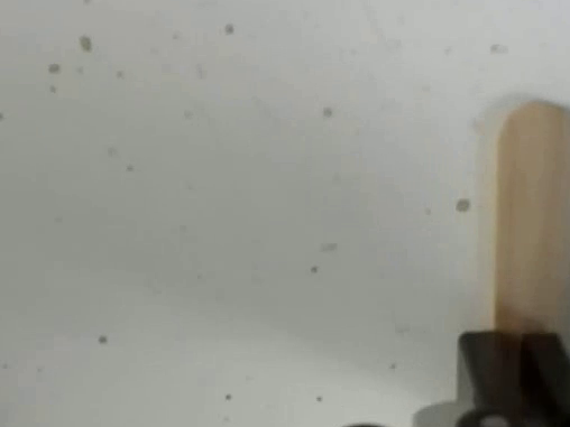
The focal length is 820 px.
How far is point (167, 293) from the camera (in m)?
0.161
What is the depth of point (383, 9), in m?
0.142
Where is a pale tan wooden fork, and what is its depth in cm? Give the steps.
Pixel: (539, 211)
Opposite edges: (527, 332), (546, 102)
Size in pixels = √((546 − 527)² + (332 − 102)²) = 231 px
Real size ≈ 4.6 cm
Distance from the camera = focal length × real size ÷ size in pixels = 820 × 4.6 ÷ 231 = 16.3 cm
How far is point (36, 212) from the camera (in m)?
0.153
